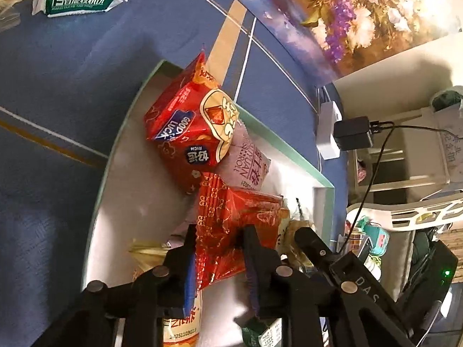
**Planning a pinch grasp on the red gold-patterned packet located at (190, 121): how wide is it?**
It's about 52 mm across.

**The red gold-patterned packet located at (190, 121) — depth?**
Around 104 mm.

